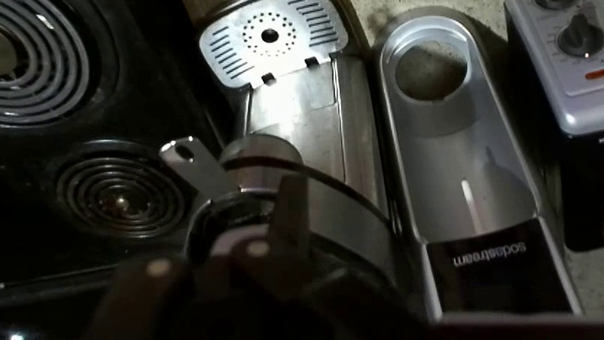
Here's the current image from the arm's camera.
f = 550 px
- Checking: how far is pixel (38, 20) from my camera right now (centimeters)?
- ~52.8 centimeters.
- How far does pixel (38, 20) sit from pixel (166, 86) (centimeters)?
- ~13.0 centimeters.
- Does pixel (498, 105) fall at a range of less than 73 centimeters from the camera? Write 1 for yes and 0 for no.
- 1
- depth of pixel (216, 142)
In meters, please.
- ~0.652 meters.
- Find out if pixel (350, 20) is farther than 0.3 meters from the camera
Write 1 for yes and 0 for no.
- 1
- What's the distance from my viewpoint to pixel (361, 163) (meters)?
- ~0.478 meters.
